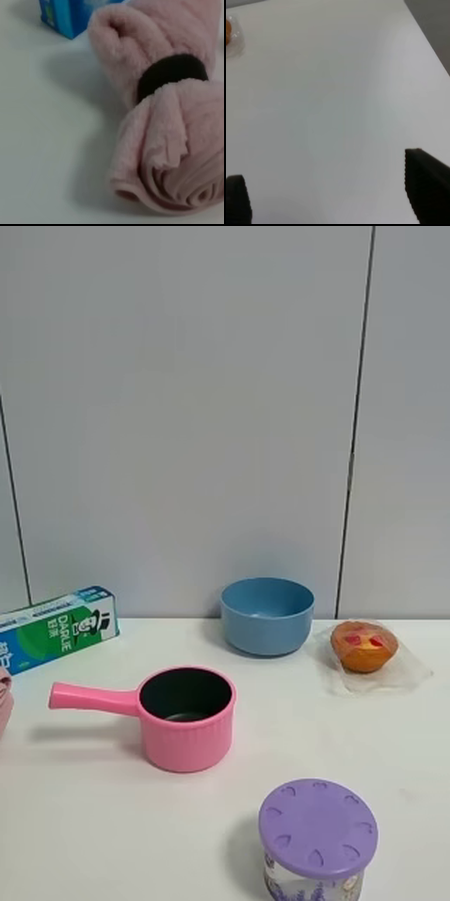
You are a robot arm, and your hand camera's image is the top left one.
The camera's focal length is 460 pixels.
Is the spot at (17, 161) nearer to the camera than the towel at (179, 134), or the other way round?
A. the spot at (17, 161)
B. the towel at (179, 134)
B
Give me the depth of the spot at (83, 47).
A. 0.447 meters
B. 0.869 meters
A
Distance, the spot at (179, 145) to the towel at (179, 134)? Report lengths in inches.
0.3 inches
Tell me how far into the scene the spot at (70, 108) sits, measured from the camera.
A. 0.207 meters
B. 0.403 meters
B
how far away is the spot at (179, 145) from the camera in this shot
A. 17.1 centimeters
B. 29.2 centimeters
B
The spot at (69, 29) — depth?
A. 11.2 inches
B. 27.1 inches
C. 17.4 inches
C
